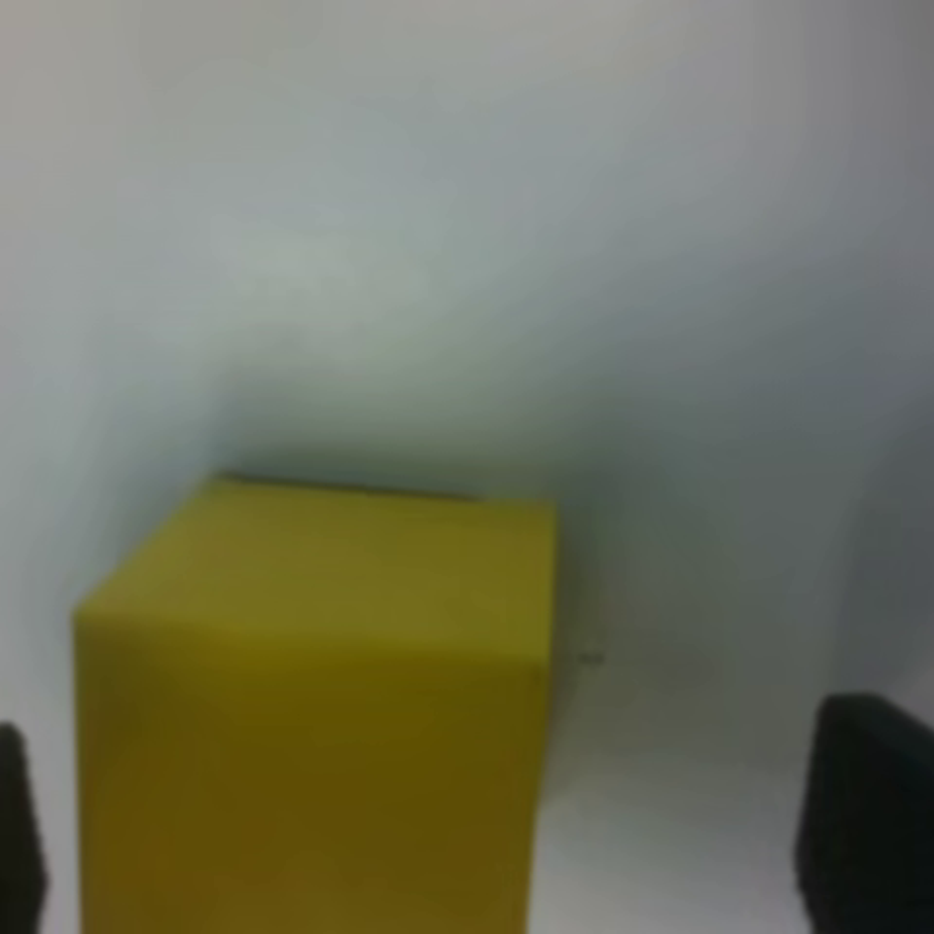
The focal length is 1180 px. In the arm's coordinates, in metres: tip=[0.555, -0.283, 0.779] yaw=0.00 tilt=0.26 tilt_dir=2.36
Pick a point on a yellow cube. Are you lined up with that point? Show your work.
Yellow cube: at (329, 703)
Spot straight below the gripper: (394, 763)
Offset right in the picture ≈ -0.002 m
Offset up in the picture ≈ 0.015 m
Picture right, in the arm's axes = (cos(yaw), sin(yaw)) = (cos(0.00), sin(0.00)) = (1.000, 0.000)
Picture up, in the arm's axes = (-sin(yaw), cos(yaw)) = (0.000, 1.000)
Move = offset right × picture right + offset up × picture up = -0.002 × (1.000, 0.000) + 0.015 × (0.000, 1.000) = (-0.002, 0.015) m
New position = tip + move = (0.555, -0.283) + (-0.002, 0.015) = (0.553, -0.268) m
Distance to move = √((-0.002)² + 0.015²) = 0.015 m
Lined up (within 0.02 m)? 0.015 < 0.02, so yes
